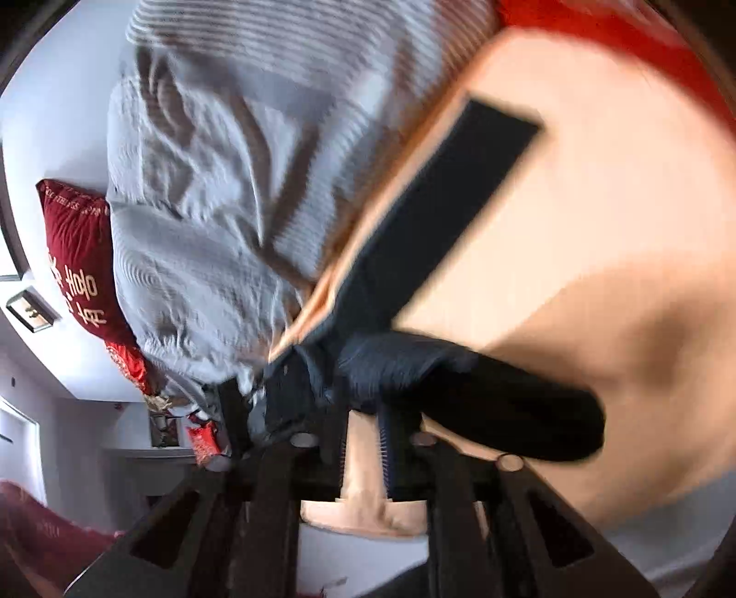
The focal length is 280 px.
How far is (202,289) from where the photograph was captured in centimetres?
61.4

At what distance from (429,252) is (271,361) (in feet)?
2.043

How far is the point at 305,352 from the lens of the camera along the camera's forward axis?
2.043ft

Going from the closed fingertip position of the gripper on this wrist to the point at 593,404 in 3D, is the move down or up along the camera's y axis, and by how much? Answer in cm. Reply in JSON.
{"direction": "down", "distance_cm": 3.6}

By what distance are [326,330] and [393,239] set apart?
0.867ft

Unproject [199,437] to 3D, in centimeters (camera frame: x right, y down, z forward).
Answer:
(-102.6, 82.4, 142.3)

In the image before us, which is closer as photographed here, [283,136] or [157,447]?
[283,136]

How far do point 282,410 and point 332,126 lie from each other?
2.242 feet

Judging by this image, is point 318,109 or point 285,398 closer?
point 318,109

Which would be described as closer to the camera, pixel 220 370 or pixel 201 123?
pixel 201 123

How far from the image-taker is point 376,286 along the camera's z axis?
16.56 inches

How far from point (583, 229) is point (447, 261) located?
15.9cm

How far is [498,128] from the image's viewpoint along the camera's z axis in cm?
24.1

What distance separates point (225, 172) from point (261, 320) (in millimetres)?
388

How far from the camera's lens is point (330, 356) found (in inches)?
21.50

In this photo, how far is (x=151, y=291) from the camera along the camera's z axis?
0.622 m

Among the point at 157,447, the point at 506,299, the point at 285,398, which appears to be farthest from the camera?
the point at 157,447

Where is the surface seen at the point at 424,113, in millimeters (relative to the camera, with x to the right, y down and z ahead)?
(84, -261, 312)

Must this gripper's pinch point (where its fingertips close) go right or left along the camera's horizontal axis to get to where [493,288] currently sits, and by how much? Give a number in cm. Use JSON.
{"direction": "right", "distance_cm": 12.6}

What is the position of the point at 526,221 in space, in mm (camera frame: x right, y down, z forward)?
(152, -79, 224)

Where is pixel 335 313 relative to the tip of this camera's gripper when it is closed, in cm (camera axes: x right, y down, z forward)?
(-5.4, -2.2, 41.5)

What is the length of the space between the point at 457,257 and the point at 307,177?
0.247 metres

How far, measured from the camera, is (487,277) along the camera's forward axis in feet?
0.854

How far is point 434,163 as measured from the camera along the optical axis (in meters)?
0.326

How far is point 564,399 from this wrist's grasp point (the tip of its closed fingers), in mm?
148

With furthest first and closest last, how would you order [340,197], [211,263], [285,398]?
[285,398] → [211,263] → [340,197]

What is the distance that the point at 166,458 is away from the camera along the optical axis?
205.4 centimetres
